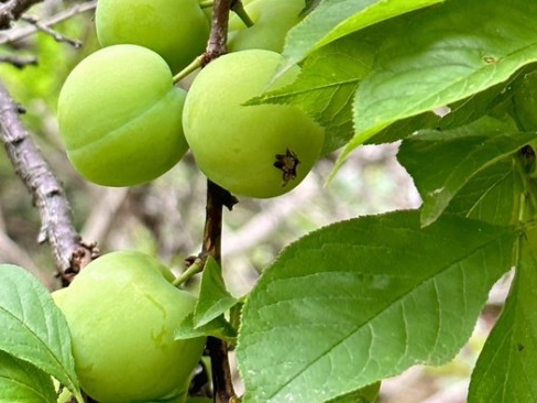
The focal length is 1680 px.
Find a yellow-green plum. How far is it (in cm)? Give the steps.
Pixel: (130, 329)
Opposite edges: (106, 252), (150, 398)
Span in pixels = sqrt((150 - 106)**2 + (398 - 252)**2) = 152 px
Physical span ~ 3.6 cm
Distance from the camera = focal length * physical span / span in pixels = 1680 * 3.6 / 152 = 39.8 cm
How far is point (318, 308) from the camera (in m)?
0.37
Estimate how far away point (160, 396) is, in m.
0.41
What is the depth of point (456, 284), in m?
0.39
